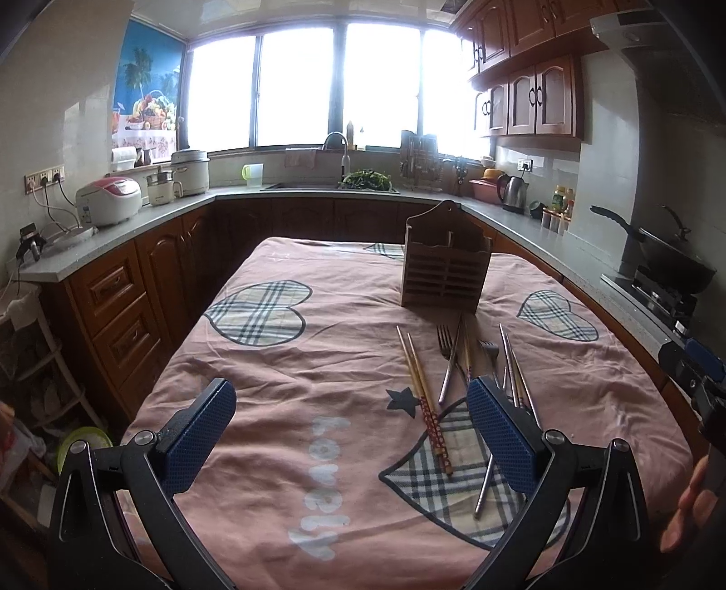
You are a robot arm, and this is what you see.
[request] How far is the surface at (x=526, y=202) from where the picture was taken (cm)? A rough figure will do.
[reply] approximately 148 cm
[request] How far does the camera sit from the surface at (x=531, y=302) (cm)? A rough figure will do.
[reply] approximately 51 cm
[request] How far is the surface at (x=209, y=316) from where the picture was taken (cm)? A rough figure will do.
[reply] approximately 42 cm
[request] Guess how far the surface at (x=156, y=337) is from the lens. (Unit: cm) A rough figure will do.
[reply] approximately 100 cm
